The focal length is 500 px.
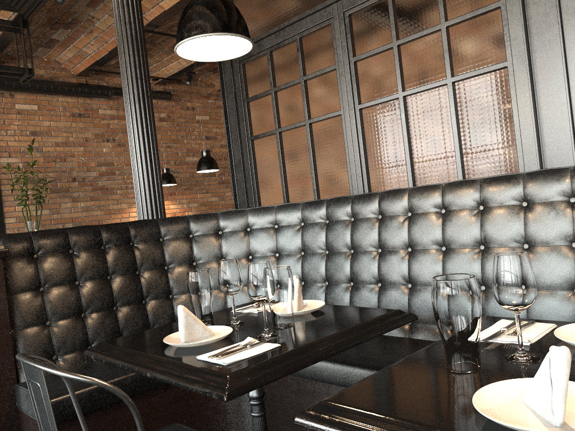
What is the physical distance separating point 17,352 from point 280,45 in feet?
8.40

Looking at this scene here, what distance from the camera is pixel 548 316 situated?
1921 mm

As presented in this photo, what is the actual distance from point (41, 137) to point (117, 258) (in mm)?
4902

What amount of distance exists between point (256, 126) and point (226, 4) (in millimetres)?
2138

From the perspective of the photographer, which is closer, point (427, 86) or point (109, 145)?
point (427, 86)

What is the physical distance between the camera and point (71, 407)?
6.79 ft

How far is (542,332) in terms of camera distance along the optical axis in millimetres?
1307

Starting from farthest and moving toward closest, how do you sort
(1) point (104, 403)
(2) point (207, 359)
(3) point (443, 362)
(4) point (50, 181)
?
(4) point (50, 181), (1) point (104, 403), (2) point (207, 359), (3) point (443, 362)

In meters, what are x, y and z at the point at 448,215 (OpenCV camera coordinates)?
(0.74, 0.00, 2.28)

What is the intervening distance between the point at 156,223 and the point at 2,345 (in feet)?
3.44

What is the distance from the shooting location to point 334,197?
2.82 m

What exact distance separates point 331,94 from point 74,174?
5075 millimetres

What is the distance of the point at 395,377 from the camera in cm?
111

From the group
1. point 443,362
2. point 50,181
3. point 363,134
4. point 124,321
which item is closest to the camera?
point 443,362

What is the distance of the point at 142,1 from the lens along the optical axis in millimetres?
5393

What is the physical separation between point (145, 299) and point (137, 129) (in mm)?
1272

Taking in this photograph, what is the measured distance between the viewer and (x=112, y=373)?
228cm

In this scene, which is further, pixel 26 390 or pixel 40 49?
pixel 40 49

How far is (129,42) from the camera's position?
3504mm

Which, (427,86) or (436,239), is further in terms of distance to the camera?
(427,86)

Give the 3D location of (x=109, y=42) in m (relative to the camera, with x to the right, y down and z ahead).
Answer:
(-2.25, -2.19, 6.28)

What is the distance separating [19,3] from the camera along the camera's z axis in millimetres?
4023

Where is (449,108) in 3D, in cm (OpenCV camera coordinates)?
(89, -59, 273)
